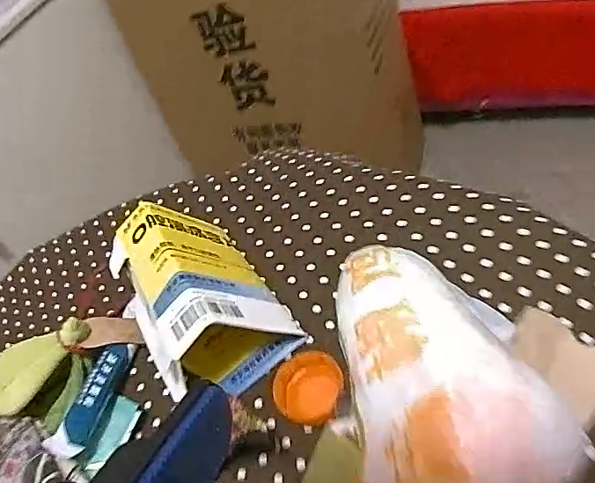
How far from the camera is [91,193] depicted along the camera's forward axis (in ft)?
3.105

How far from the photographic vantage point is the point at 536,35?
106.0cm

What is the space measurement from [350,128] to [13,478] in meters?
0.886

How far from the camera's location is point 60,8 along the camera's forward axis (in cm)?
82.7

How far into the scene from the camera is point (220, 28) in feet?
2.939

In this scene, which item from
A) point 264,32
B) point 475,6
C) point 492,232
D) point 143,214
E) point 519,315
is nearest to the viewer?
point 519,315

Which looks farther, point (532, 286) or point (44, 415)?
point (44, 415)

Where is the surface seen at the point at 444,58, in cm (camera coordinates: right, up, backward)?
(32.8, 42.9, -118.0)

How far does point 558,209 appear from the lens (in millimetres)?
1074

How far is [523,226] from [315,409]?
0.410ft

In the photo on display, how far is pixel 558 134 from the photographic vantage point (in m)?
1.216

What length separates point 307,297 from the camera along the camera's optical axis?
0.255m

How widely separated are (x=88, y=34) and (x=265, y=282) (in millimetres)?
832

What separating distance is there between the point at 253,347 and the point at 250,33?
765 millimetres

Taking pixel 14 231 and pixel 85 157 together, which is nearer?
pixel 14 231

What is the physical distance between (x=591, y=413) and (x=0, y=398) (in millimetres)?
279

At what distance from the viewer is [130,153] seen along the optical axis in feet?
3.401

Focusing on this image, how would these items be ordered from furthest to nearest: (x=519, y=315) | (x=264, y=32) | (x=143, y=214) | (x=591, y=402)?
(x=264, y=32), (x=143, y=214), (x=519, y=315), (x=591, y=402)

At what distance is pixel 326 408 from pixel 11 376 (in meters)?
0.173

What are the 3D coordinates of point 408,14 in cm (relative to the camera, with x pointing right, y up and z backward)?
(23.1, 51.3, -113.3)

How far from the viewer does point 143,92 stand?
1054 millimetres

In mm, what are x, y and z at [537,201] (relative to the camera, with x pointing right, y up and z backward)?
(524, 88, -1110)
